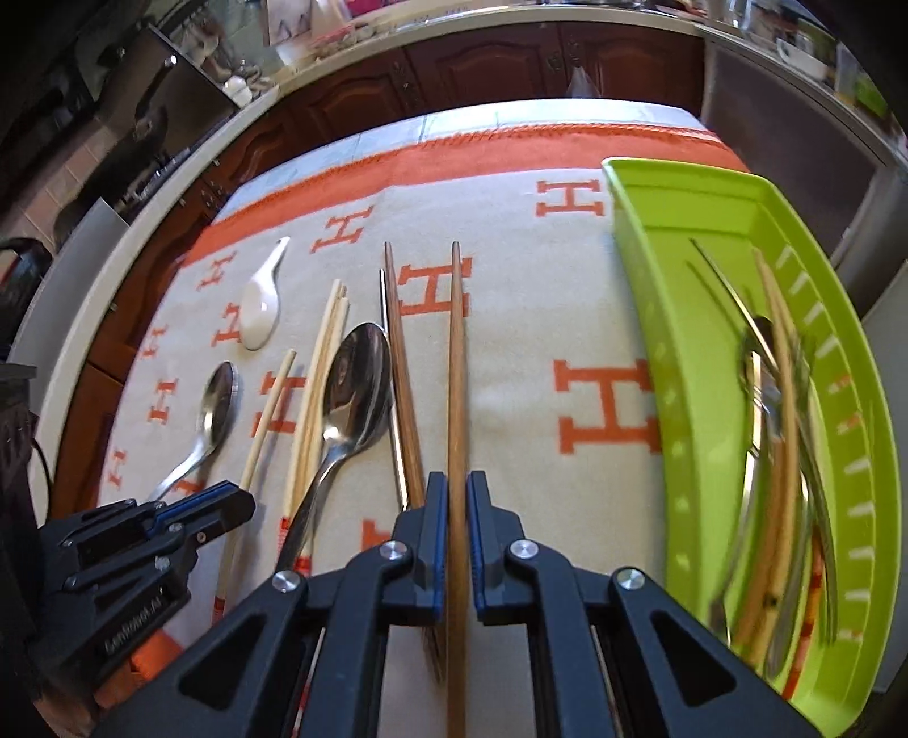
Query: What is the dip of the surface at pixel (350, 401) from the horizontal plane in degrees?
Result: About 19°.
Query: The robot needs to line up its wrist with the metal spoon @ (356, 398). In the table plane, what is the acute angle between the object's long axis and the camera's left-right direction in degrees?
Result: About 71°.
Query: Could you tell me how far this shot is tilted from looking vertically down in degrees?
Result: About 32°.
